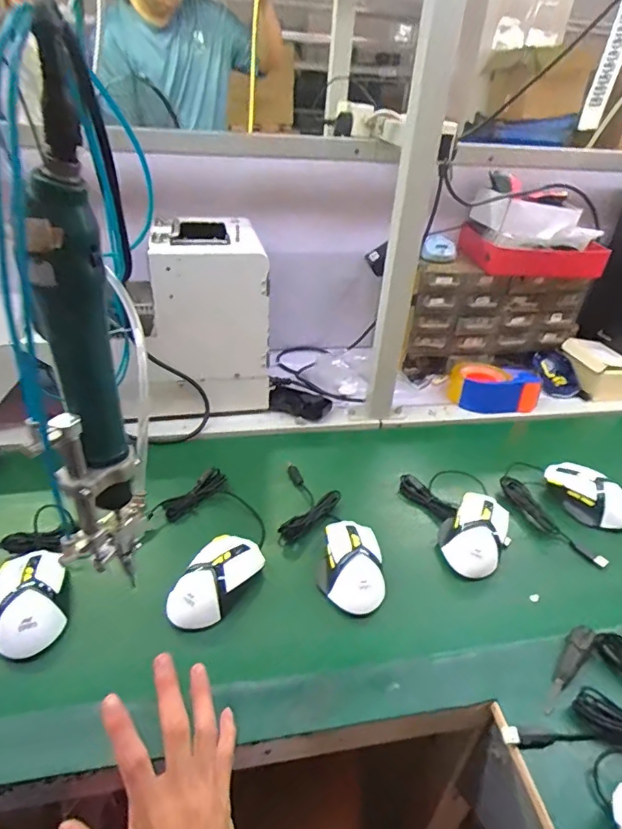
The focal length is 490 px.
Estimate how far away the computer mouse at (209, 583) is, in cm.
55.2
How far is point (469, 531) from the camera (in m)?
0.593
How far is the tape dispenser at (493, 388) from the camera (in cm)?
89.1
